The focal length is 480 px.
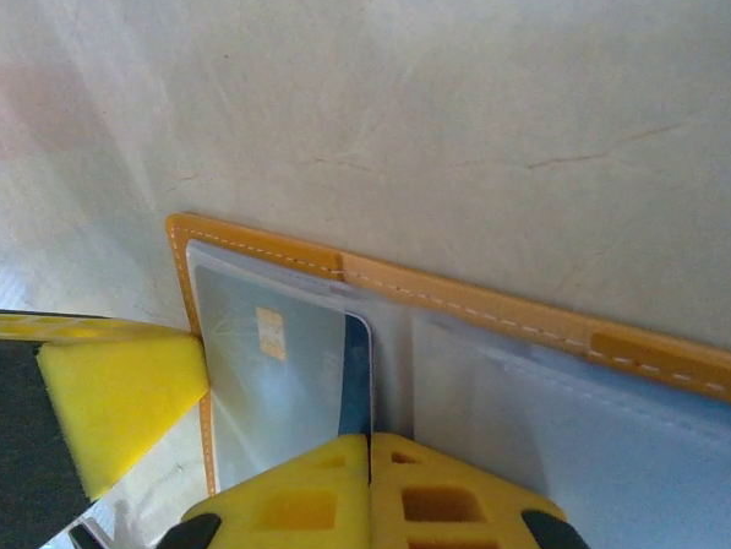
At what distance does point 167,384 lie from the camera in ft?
0.38

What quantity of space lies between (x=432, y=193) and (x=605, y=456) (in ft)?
0.14

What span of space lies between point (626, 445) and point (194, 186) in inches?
3.92

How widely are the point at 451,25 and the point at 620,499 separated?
68 millimetres

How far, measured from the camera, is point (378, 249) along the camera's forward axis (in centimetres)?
8.2

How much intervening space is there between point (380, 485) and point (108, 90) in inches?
4.61

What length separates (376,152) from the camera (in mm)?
76

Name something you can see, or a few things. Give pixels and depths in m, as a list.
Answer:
- card holder (465, 305): 0.074 m

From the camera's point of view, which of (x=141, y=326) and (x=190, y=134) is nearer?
(x=190, y=134)

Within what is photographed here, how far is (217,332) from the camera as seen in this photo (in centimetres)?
12.0

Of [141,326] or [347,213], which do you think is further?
[141,326]

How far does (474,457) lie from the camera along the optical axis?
0.08m

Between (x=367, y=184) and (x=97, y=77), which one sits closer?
(x=367, y=184)

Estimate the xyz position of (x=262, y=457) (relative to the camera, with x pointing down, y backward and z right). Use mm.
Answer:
(48, -125, -27)

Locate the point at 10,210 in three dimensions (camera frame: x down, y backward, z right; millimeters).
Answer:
(-29, -216, -162)

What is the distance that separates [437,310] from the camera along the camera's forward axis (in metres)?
0.08

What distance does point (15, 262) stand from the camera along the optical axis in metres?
0.24

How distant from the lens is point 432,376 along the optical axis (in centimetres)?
8.1
